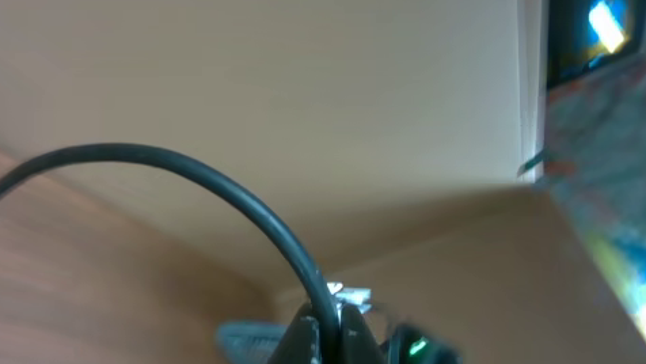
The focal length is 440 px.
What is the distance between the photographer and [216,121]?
26.46 inches

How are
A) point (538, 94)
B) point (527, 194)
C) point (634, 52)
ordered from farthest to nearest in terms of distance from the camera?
point (634, 52) > point (527, 194) > point (538, 94)

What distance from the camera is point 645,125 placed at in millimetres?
2370

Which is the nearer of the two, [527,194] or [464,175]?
[464,175]

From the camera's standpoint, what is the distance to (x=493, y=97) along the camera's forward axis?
0.751 meters

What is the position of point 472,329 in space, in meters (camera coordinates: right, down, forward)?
(0.327, 0.320, 0.959)

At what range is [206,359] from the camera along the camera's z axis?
859 millimetres

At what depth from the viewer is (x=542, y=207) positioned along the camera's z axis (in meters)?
1.018

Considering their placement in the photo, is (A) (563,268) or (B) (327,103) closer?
(B) (327,103)

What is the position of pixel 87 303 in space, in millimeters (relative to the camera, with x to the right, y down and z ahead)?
(-349, 180, 663)

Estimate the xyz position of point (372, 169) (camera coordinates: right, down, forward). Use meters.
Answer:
(0.096, -0.025, 0.849)

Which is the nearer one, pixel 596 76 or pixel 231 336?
pixel 231 336

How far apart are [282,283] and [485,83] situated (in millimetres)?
744

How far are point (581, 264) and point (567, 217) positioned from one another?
0.358 feet

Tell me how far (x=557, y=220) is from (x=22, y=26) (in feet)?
3.406

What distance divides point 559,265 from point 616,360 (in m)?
0.203

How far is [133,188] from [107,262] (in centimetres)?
12.9

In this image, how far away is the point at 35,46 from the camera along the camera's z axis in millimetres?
518

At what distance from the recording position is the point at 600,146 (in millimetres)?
2434

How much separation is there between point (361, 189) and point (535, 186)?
1.460 ft

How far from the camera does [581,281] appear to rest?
91.4 cm

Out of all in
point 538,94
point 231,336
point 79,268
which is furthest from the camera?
point 538,94

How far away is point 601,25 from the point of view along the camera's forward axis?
2.423m
